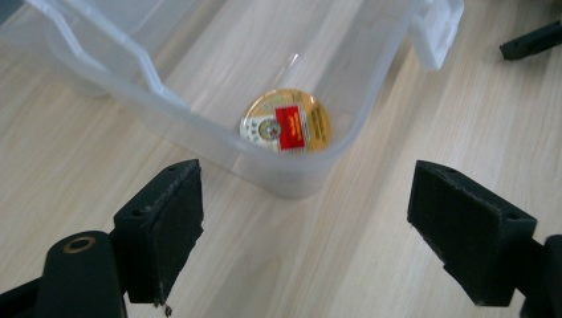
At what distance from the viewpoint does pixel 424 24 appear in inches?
6.96

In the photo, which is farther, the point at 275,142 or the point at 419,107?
the point at 419,107

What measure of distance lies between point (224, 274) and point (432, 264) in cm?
15.3

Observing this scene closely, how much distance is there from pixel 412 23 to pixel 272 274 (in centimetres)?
19.4

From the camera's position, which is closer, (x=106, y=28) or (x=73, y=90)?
(x=73, y=90)

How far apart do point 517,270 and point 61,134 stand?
0.32m

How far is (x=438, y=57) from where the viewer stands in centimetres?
20.0

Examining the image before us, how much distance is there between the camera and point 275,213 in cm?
22.5

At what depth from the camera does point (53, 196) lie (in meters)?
0.24

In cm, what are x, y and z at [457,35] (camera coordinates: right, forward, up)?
(17.5, 28.0, 12.1)

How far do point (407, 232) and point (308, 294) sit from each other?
0.09 m

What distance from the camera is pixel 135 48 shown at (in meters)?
0.28

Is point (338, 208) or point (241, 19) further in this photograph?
point (241, 19)

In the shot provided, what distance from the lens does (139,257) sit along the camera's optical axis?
6.6 centimetres

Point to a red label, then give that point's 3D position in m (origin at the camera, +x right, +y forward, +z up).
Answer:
[285,122], at (0.005, 0.223, 0.028)

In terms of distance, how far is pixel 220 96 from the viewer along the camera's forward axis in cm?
26.3

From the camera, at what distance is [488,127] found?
0.803 ft

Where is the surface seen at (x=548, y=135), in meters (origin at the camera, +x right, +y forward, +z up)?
(0.226, 0.240, 0.019)

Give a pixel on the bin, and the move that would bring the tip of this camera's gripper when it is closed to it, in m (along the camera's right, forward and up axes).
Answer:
(219, 40), offset (-0.071, 0.172, 0.124)
